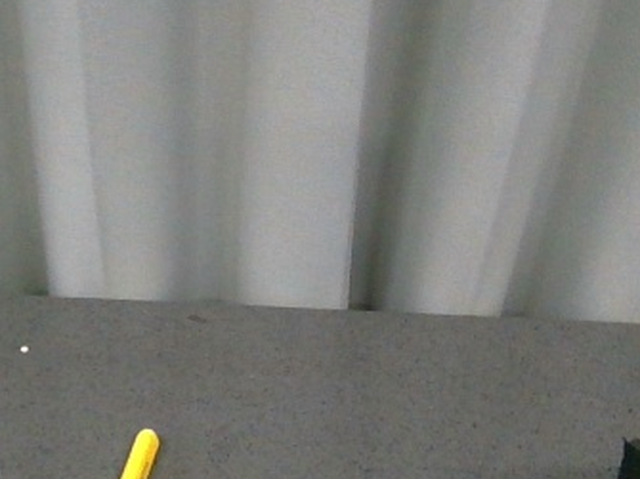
Question: Which of these two is further from the camera: the point at (268, 306), the point at (127, 63)?
Answer: point at (268, 306)

Question: From the camera's viewpoint, is the point at (130, 445) closer in than the point at (237, 151)? (Y/N)
Answer: Y

Question: How far is the point at (612, 79) from me, looking through this camera? I need it in cm. Number only.
Answer: 63.4

Question: I need to know which of the point at (176, 468) and the point at (297, 73) is farther from the camera.
Answer: point at (297, 73)

Question: Work out how far the point at (268, 306) is from the point at (237, 151). I need it in cm. Number only.
Answer: 14.4

